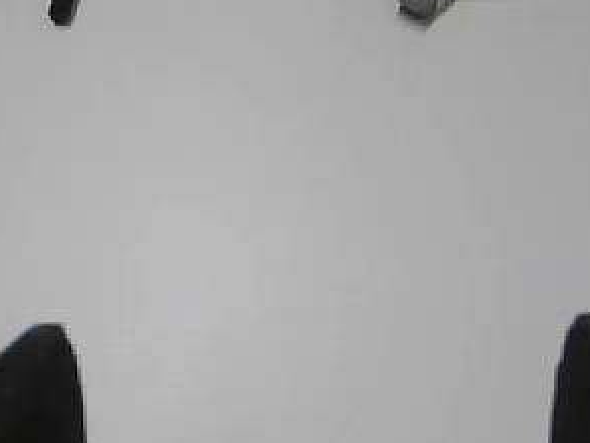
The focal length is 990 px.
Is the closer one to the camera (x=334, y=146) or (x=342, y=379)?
(x=342, y=379)

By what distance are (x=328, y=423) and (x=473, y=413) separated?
0.05 metres

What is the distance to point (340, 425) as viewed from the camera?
12.94 inches

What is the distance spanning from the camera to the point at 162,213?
36.6 centimetres

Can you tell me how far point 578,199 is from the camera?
363 millimetres

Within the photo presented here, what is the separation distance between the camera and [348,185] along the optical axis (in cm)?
36.9

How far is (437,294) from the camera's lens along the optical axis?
0.35 metres

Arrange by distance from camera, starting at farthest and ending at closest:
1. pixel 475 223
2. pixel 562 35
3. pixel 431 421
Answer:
pixel 562 35 > pixel 475 223 > pixel 431 421

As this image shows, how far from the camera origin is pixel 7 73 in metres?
0.40

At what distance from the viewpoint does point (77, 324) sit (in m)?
0.35

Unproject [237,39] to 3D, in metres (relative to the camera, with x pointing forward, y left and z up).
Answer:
(0.401, 0.023, 0.074)

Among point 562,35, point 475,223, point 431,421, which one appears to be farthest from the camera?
point 562,35

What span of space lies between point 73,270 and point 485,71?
0.17m

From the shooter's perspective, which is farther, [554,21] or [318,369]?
[554,21]

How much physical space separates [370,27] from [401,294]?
0.387ft

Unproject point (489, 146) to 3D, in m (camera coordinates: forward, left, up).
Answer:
(0.374, -0.074, 0.029)

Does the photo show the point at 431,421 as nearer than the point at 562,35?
Yes

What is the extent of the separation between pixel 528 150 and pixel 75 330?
0.585 ft

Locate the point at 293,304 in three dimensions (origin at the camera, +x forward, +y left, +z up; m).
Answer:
(0.348, 0.000, -0.029)

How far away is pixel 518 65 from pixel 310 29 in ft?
0.28

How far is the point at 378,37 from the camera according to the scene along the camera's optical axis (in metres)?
0.40

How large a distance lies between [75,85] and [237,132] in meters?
0.07

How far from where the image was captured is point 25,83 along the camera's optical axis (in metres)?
0.39
